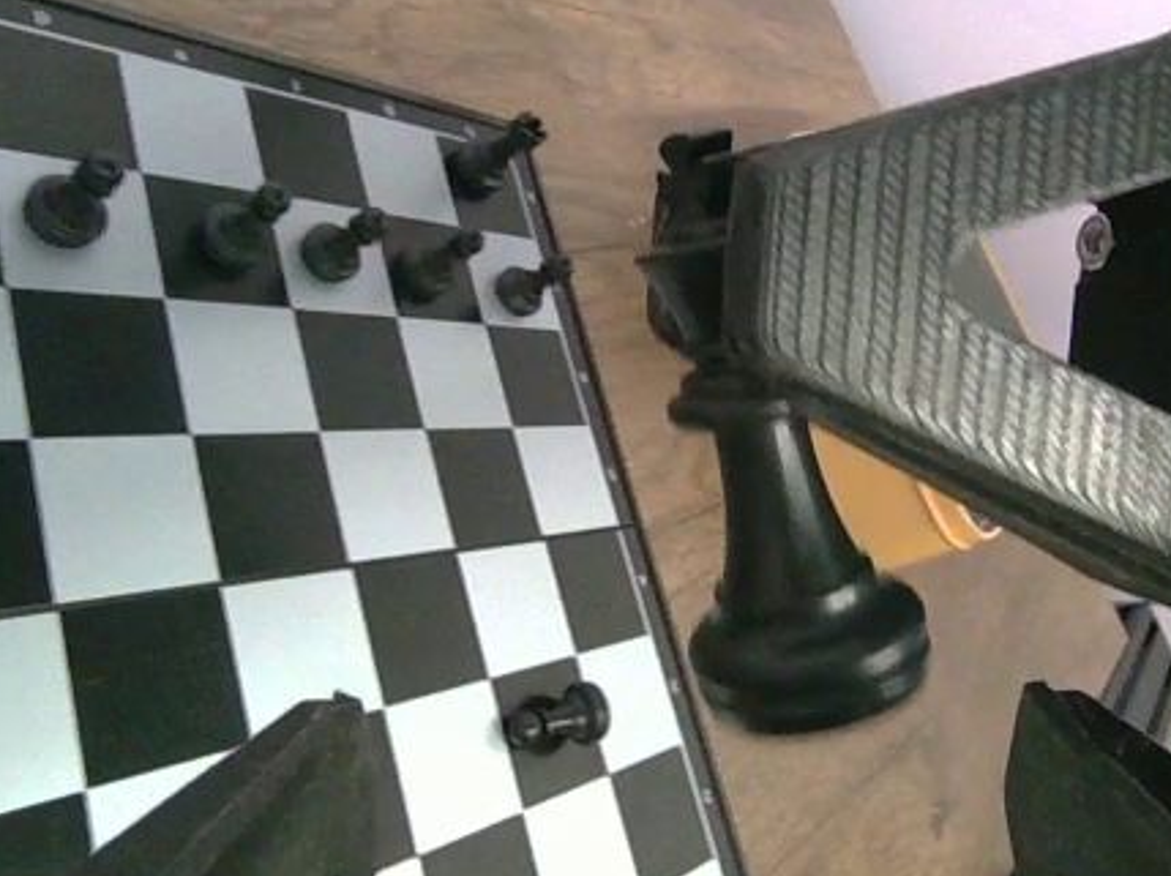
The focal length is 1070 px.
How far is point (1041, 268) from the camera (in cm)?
72.5
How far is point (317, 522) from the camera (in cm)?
24.0
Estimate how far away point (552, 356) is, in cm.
32.7
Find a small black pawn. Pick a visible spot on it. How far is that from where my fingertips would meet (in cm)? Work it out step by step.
Where the fingertips would meet: pixel (694, 759), depth ≈ 9.5 cm
Small black pawn: pixel (66, 203), depth ≈ 21.5 cm
Ahead = object depth - fingertip depth = 21.5 - 9.5 = 12.0 cm
Right of the fingertips ≈ -12.7 cm
Down from the fingertips ≈ -6.8 cm
Total distance = √(ahead² + right² + down²) = √(12.0² + (-12.7)² + (-6.8)²) = 18.7 cm
